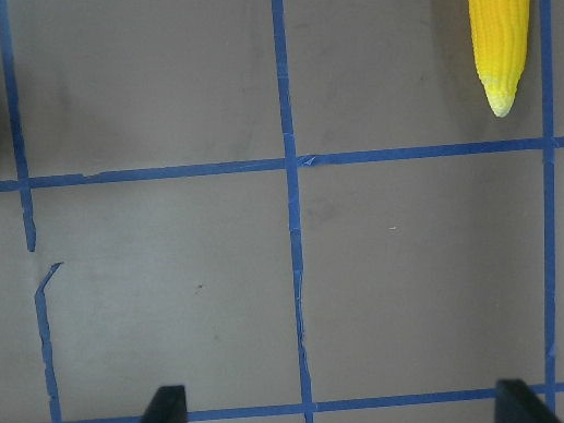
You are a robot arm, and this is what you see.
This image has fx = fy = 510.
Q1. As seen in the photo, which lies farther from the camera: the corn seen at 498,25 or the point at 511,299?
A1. The point at 511,299.

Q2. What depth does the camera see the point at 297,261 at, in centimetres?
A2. Roughly 47.6 cm.

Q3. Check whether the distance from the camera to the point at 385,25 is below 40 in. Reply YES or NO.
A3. YES.

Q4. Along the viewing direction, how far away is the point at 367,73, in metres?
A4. Roughly 0.451 m.

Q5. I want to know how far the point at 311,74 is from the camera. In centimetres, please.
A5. Roughly 45.3 cm.

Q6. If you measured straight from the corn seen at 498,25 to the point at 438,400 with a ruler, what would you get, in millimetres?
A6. Roughly 348 mm.

